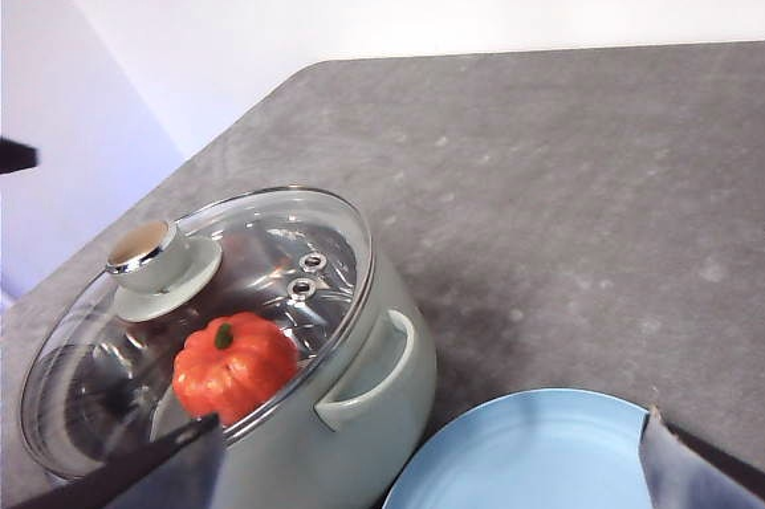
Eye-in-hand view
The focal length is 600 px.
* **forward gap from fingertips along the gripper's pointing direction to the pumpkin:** 23.3 centimetres
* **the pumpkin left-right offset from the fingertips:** left 12.7 centimetres
